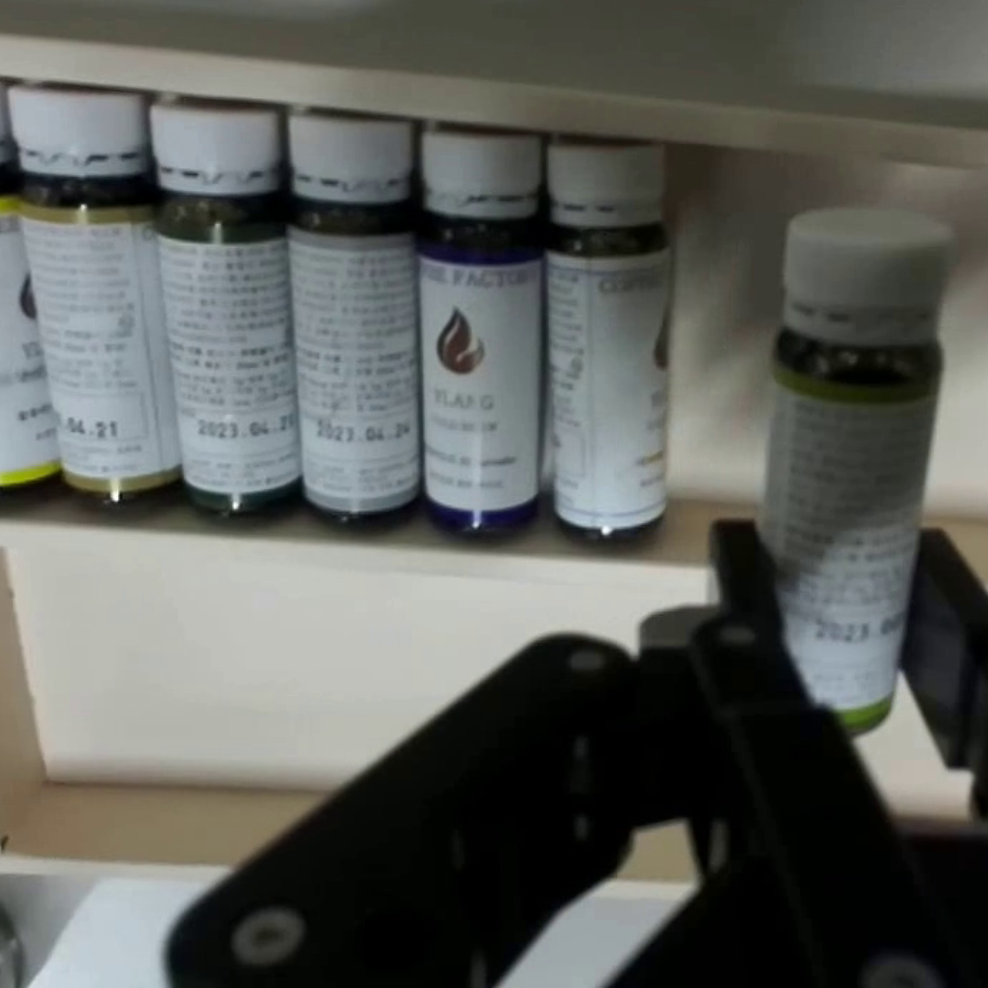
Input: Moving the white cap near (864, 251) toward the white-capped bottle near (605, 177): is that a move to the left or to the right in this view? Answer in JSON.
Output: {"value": "left"}
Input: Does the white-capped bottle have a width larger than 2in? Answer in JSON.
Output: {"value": false}
